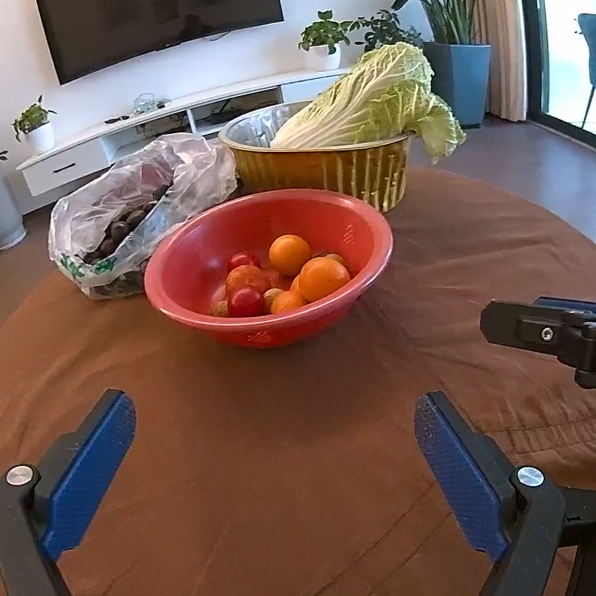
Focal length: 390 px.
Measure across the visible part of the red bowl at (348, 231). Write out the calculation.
Physical span ~ 18.5 cm
Edges: (149, 301), (392, 236)
Span in the image = sqrt((392 - 149)**2 + (301 - 236)**2) = 252 px
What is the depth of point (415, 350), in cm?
25.9
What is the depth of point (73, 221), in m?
0.410
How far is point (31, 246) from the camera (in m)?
1.865
